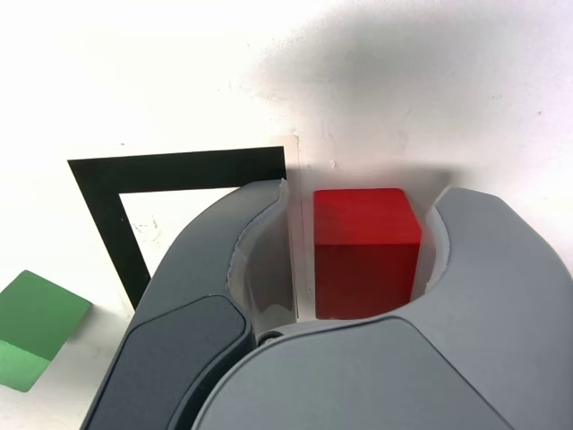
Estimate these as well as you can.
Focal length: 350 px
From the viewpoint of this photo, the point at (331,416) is 51 millimetres away.
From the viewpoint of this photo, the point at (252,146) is 148 millimetres away.
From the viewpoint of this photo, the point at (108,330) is 218 millimetres away.
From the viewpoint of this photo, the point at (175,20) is 123 millimetres away.
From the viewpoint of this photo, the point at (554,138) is 140 millimetres away.
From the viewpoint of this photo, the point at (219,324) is 71 millimetres away.
